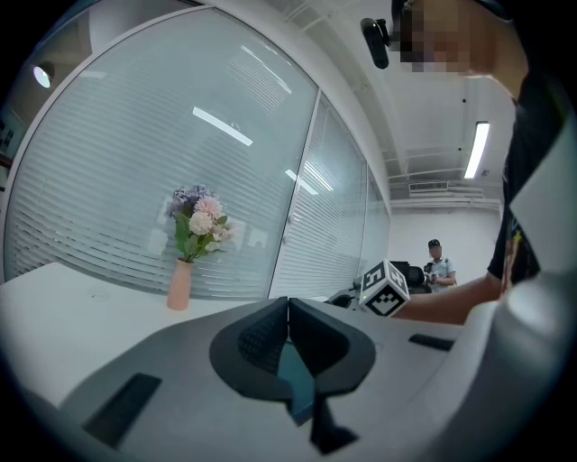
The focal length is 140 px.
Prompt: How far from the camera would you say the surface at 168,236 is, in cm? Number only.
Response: 32.8

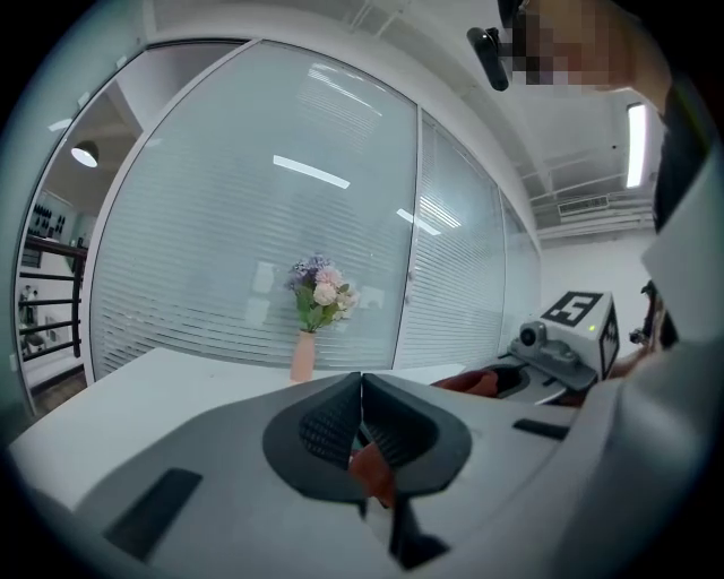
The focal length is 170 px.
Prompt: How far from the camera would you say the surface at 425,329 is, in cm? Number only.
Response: 72.2

